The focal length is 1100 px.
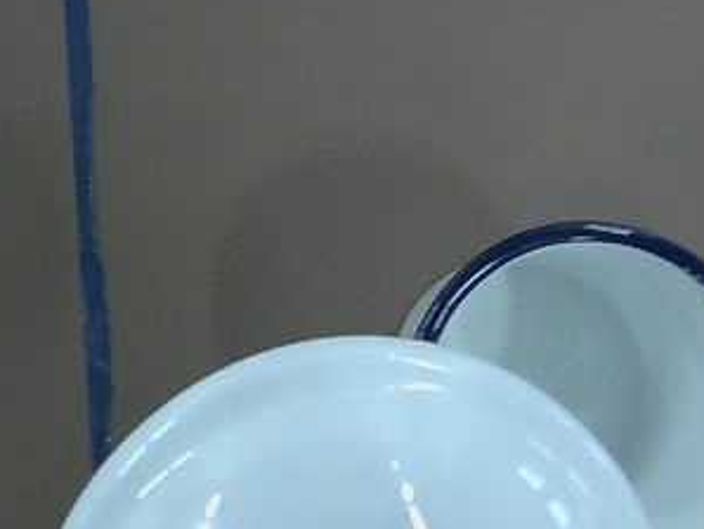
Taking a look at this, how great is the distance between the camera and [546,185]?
1.385 ft

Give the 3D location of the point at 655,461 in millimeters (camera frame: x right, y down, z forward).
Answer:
(96, 62, 359)

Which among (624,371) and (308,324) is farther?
(308,324)

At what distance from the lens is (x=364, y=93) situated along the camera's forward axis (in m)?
0.419

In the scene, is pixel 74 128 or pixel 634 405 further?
pixel 74 128

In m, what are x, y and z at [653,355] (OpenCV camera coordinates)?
(0.097, 0.029, 0.360)

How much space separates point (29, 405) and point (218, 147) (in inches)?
4.65

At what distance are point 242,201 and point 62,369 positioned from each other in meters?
0.091

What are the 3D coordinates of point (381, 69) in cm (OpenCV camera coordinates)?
(1.1, -7.5, 41.9)

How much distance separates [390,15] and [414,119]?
42mm

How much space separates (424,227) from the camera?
0.419 m

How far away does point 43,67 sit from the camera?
411 millimetres

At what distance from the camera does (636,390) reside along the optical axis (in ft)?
1.215

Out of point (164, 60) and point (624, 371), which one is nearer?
point (624, 371)

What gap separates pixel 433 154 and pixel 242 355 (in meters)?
0.105

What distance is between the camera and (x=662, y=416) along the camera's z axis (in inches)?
14.17

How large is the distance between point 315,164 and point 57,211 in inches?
3.89

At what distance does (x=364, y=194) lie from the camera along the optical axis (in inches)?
16.44

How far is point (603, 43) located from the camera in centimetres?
42.5

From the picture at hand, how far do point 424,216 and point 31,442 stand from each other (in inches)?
6.61

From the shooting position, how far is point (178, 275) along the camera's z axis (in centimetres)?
41.2
